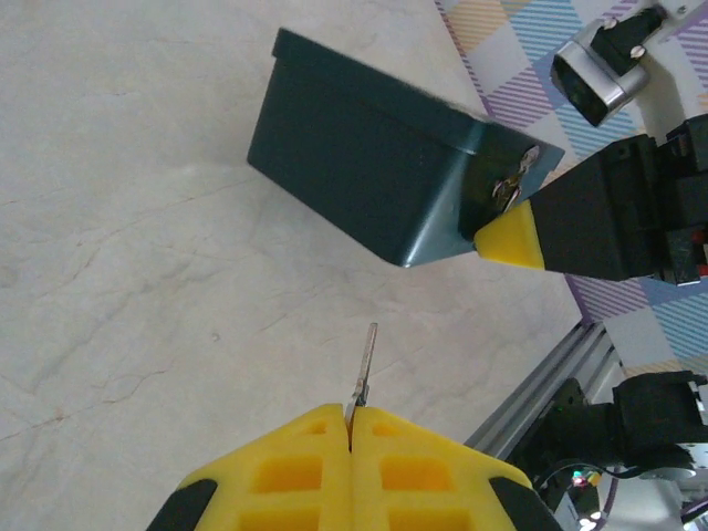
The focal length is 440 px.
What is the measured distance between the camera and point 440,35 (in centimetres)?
70.1

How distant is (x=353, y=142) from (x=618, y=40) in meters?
0.131

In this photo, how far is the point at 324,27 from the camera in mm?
473

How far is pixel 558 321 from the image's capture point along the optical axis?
0.606 meters

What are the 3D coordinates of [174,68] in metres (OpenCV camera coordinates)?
(-0.127, -0.146, 0.316)

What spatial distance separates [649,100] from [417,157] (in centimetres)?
12.1

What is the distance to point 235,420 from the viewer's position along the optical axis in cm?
25.4

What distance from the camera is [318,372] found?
1.004 feet

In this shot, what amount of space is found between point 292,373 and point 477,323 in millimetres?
247

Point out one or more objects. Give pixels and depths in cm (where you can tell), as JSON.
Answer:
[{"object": "box", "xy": [364, 176], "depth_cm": 21.1}, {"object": "padlock", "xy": [506, 190], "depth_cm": 23.8}, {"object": "thin silver key", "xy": [364, 365]}]

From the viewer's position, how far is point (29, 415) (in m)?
0.193

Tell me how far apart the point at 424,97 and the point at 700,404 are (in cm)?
38.2

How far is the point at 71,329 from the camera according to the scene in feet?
0.706

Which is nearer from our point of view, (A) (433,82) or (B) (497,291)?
(B) (497,291)

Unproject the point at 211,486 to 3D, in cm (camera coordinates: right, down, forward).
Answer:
(-2.0, 3.2, 6.2)

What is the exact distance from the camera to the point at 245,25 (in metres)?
0.385

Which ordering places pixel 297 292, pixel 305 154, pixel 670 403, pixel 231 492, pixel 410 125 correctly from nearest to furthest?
1. pixel 231 492
2. pixel 410 125
3. pixel 305 154
4. pixel 297 292
5. pixel 670 403

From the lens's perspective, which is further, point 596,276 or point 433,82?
point 433,82
